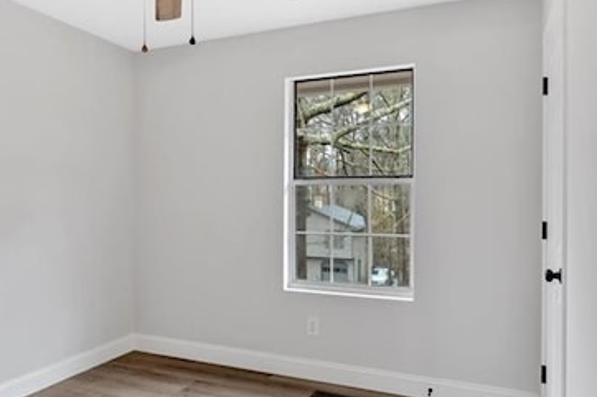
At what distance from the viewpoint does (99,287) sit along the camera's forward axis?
146 inches

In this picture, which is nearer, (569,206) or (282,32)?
(569,206)

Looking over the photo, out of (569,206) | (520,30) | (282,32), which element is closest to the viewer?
(569,206)

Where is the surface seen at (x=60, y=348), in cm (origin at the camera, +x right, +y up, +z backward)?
(-169, -106, -336)

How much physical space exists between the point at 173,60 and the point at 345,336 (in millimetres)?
2520

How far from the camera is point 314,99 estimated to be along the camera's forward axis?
364 cm

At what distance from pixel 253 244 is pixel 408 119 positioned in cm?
142

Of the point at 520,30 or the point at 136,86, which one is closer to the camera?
the point at 520,30

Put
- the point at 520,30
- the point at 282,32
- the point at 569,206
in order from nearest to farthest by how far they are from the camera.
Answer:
the point at 569,206
the point at 520,30
the point at 282,32

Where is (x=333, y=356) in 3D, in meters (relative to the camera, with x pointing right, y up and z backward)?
(0.23, -1.10, -3.45)

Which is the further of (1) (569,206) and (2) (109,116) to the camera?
(2) (109,116)

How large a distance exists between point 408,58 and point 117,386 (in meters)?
2.94

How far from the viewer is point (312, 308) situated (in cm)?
351

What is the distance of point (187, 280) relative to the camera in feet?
12.8

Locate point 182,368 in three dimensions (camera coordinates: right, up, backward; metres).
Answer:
(-0.89, -1.29, -3.68)

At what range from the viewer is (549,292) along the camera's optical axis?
8.50 feet

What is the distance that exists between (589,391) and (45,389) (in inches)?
123

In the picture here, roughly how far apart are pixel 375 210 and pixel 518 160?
0.93m

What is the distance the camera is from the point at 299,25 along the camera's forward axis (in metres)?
3.54

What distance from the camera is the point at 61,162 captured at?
11.1 ft

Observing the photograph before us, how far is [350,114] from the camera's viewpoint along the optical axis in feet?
11.6

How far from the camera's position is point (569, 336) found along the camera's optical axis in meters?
2.00

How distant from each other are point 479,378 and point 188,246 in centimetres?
225
